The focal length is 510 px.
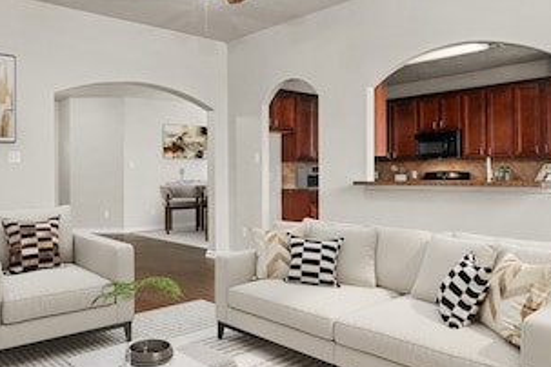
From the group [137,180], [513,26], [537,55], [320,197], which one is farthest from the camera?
[137,180]

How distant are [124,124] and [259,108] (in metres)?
4.54

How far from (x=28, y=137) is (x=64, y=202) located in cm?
495

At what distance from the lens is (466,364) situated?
2.10 meters

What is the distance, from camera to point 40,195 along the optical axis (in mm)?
5391

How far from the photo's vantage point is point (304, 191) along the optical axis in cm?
818

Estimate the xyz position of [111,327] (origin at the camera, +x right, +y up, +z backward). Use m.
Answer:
(-1.12, -1.00, -3.48)

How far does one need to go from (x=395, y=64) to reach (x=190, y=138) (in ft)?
22.7

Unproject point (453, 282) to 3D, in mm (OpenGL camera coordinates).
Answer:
(883, -492, -2473)

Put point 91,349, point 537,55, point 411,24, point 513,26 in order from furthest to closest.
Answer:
1. point 537,55
2. point 411,24
3. point 513,26
4. point 91,349

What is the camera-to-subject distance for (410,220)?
15.6 feet

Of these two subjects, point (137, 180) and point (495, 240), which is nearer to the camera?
point (495, 240)

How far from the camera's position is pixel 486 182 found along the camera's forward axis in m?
4.16

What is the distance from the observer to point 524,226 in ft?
13.1

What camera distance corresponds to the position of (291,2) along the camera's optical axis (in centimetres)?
532

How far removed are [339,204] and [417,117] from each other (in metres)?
3.36

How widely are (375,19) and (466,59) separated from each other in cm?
218

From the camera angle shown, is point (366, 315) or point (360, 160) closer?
point (366, 315)

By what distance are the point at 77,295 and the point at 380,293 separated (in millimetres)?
1882

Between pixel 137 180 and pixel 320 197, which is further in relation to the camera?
pixel 137 180

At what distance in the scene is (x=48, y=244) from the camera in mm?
3656

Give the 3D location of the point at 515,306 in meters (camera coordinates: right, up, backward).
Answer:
(1.05, -0.54, -2.17)

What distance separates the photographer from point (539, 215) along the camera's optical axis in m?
3.90
